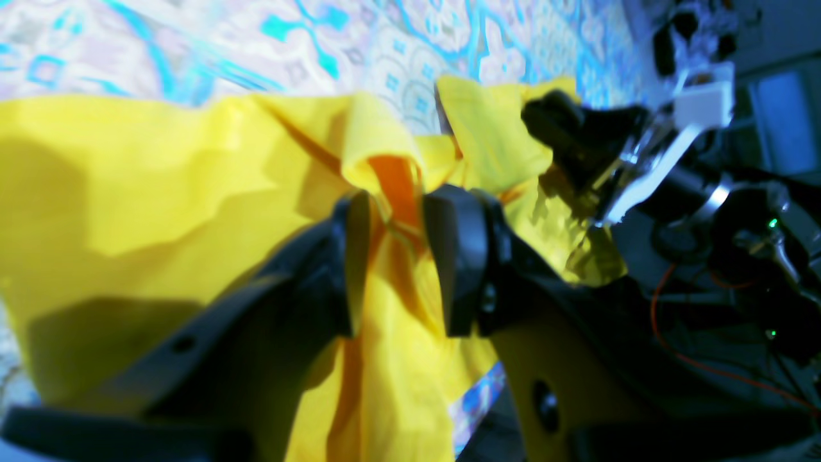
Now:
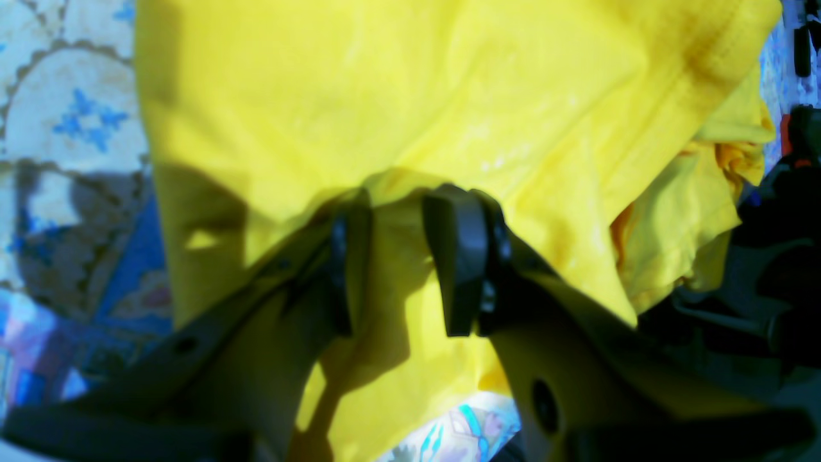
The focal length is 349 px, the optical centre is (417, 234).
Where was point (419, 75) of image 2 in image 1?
[271, 229]
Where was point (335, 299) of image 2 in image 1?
on the gripper
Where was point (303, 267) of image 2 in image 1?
on the gripper
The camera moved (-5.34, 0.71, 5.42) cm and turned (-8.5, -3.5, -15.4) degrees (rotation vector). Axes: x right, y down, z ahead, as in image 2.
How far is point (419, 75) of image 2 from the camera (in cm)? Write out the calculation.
Same point in image 1: (271, 229)
Lens distortion: small
With the camera's turn undone = (271, 229) rotated by (8.5, 3.5, 15.4) degrees = (306, 142)
Parallax in x = 306 - 419 = -113 px
Pixels from centre = 306 - 417 = -111 px
Depth = (focal length * move right - pixels from centre * move ahead) / parallax = (349 * (-5.34) - (-111) * 5.42) / (-113) = (-1863.66 - (-601.62)) / (-113) = -1262.04 / (-113) = 11.2 cm
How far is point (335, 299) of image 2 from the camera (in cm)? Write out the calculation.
Same point in image 1: it moves with the camera, so can't triangulate
Depth by eye ~ 8.9 cm
